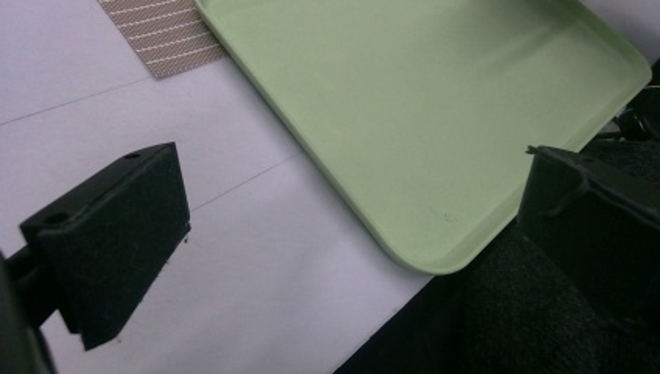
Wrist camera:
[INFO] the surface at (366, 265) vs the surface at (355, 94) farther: The surface at (355, 94)
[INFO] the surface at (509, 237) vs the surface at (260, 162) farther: The surface at (509, 237)
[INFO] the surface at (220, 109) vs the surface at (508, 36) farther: The surface at (508, 36)
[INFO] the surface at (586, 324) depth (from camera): 20.0 cm
